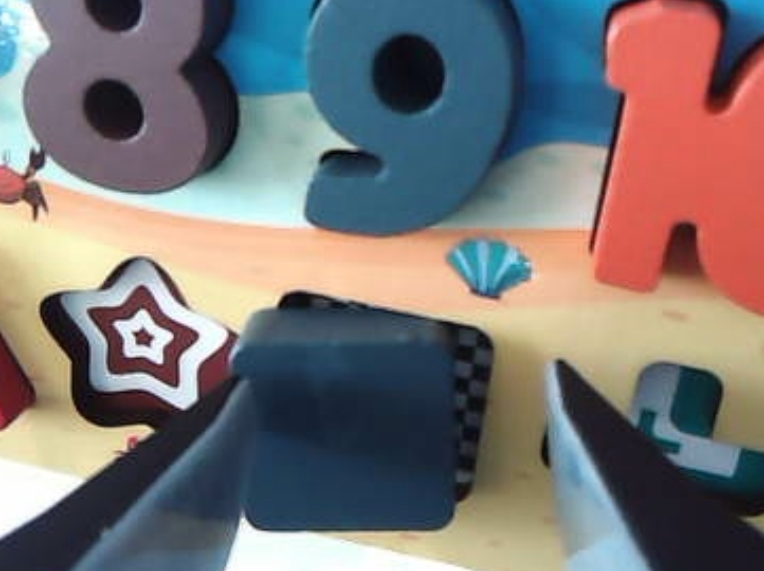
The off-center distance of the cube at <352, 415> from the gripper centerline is 0.3 in left.
